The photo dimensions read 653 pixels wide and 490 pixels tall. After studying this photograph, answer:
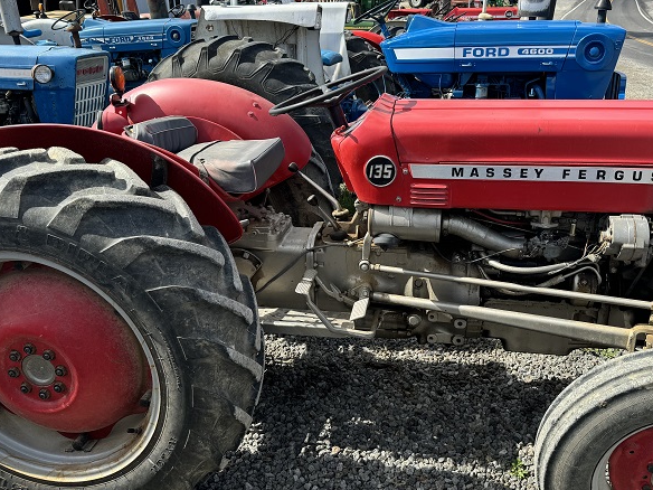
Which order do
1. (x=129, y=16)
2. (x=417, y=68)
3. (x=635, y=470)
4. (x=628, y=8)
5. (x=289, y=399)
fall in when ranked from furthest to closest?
1. (x=628, y=8)
2. (x=129, y=16)
3. (x=417, y=68)
4. (x=289, y=399)
5. (x=635, y=470)

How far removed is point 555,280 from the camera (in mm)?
2196

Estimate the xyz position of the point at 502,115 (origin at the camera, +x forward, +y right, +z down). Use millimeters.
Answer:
(2116, 596, -436)

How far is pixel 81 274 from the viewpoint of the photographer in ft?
6.02

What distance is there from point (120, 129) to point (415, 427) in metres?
1.82

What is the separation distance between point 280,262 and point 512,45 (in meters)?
3.91

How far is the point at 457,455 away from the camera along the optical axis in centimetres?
238

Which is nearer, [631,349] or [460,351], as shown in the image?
[631,349]

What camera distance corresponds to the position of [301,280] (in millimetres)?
2437

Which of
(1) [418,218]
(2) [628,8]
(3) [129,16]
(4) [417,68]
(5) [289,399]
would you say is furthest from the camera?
(2) [628,8]

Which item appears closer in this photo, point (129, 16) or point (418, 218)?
point (418, 218)

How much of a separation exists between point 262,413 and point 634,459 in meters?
1.42

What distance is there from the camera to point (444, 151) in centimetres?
211

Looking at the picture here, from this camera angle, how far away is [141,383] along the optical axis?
2068 mm

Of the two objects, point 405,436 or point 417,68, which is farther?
point 417,68

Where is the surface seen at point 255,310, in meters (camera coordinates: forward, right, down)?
(1.97, -0.22, 0.20)

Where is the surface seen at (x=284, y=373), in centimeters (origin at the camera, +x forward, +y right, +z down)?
(292, -19, 58)

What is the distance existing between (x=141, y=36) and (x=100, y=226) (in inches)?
251

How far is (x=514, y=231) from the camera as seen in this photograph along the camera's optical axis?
221 cm

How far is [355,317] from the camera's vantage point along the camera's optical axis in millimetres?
2272

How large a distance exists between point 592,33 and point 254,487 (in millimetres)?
4654

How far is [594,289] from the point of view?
2.17m

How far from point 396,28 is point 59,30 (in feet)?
16.0
